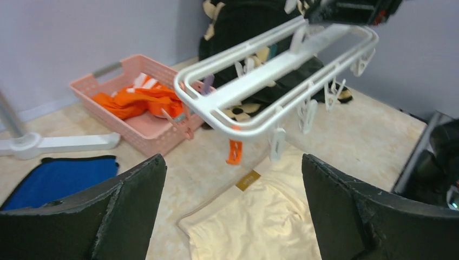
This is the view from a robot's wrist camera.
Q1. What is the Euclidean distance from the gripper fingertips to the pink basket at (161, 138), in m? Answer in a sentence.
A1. The gap between the jaw tips and the pink basket at (161, 138) is about 0.339m.

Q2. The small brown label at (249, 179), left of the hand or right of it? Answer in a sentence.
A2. The small brown label at (249, 179) lies to the gripper's right.

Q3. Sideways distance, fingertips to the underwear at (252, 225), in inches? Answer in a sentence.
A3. The horizontal offset in the image from the tool tip to the underwear at (252, 225) is 1.3in to the right.

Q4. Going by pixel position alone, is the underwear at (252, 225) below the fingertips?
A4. Yes.

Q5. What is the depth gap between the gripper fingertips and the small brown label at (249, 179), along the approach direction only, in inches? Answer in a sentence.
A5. Ignoring sideways offset, the small brown label at (249, 179) is ahead of the fingertips along the approach axis by 6.0in.

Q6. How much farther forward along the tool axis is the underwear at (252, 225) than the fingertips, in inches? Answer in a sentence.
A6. The remaining forward travel before the fingers are even with the underwear at (252, 225) is 2.2in.

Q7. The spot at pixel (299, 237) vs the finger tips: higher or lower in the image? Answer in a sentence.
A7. The spot at pixel (299, 237) is lower in the image.

